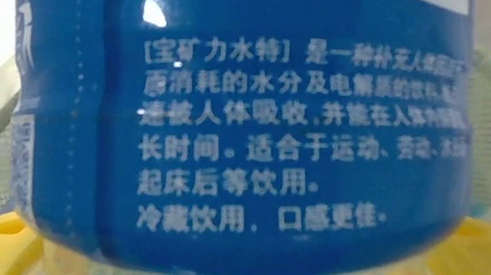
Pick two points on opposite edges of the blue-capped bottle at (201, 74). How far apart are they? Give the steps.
Actual span: about 6.5 cm
Endpoints: (21, 71), (467, 80)
Apparent span = sqrt((467 - 21)^2 + (80 - 71)^2) = 446 px
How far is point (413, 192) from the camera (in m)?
0.063
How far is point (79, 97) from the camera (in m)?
0.063
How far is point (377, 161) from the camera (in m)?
0.060
